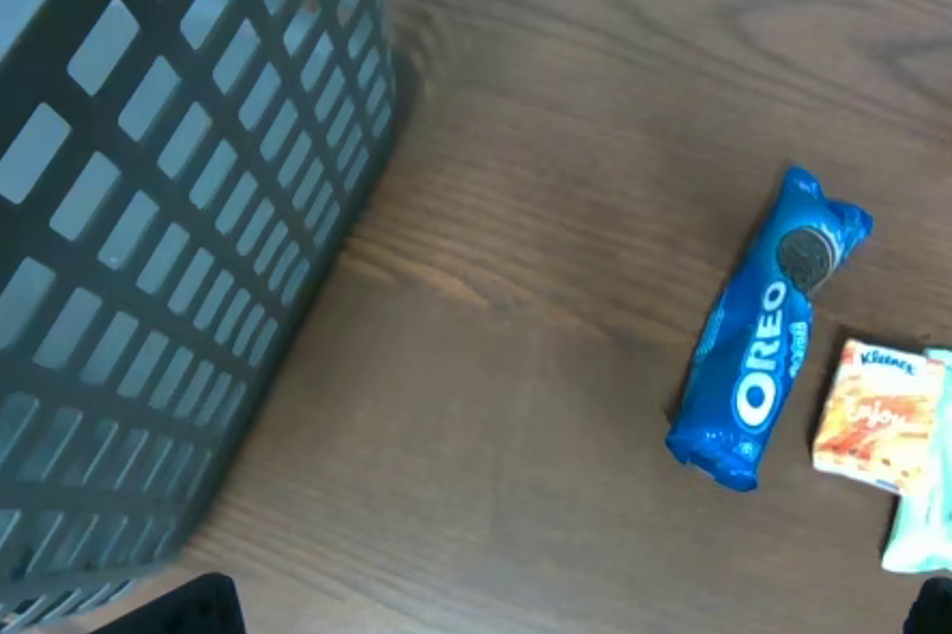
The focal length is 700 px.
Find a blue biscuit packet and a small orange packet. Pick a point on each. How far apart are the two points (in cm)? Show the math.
Blue biscuit packet: at (748, 353), depth ≈ 38.1 cm
Small orange packet: at (888, 381), depth ≈ 37.1 cm
Gap in the image plane ≈ 7.4 cm
Depth gap = 38.1 − 37.1 = 1.0 cm
Straight-line distance = √(gap in the image plane² + depth gap²) = √(7.4² + 1.0²) = 7.5 cm
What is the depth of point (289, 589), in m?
0.376
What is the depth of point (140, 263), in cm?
23.9
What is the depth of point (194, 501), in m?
0.365
